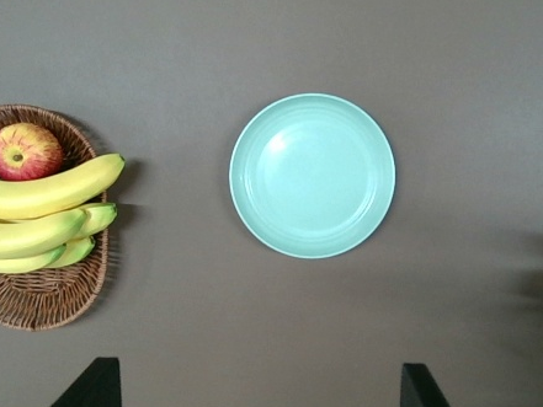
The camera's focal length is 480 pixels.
For this image, determine the depth of the point at (x=80, y=81).
601 millimetres
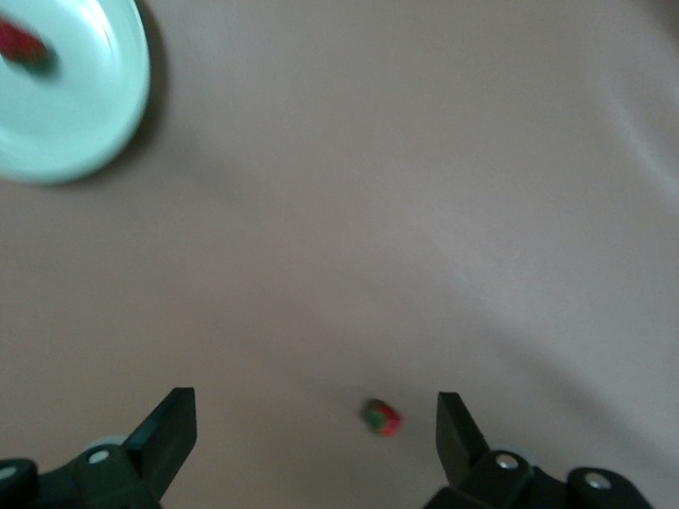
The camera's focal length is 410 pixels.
For this image, determine the depth of the point at (x=39, y=403).
408 millimetres
